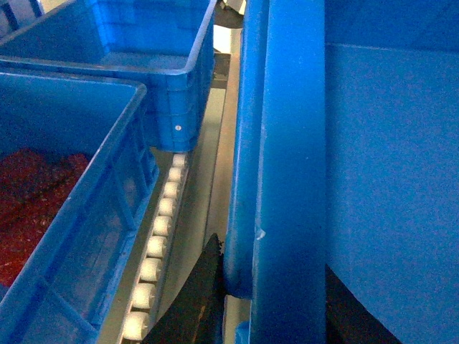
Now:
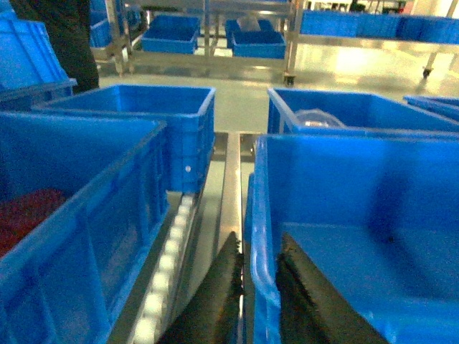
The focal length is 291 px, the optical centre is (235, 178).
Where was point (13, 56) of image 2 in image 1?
out of view
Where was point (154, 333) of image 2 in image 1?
[141, 329]
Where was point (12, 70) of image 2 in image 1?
out of view
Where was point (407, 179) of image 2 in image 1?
hidden
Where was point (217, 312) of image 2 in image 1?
on the gripper
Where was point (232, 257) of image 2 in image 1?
on the gripper
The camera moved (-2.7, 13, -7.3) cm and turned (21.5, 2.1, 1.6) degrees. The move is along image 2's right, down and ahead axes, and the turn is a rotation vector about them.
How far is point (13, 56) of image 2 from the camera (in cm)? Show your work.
In image 1: out of view, so can't triangulate
Depth ≈ 71.9 cm
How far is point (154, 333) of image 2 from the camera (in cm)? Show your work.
In image 1: (141, 329)
Lens distortion: small
Corrected for the turn = (141, 329) rotated by (-21.5, -2.1, -1.6) degrees = (101, 521)
Parallax in y = 521 − 333 = 188 px
Pixels from centre = 521 − 178 = 343 px
Depth = (focal length × move down − pixels from centre × move ahead) ÷ parallax = (291 × 13 − 343 × (-7.3)) ÷ 188 = (3783 − (-2503.9)) ÷ 188 = 6286.9 ÷ 188 = 33.4 cm
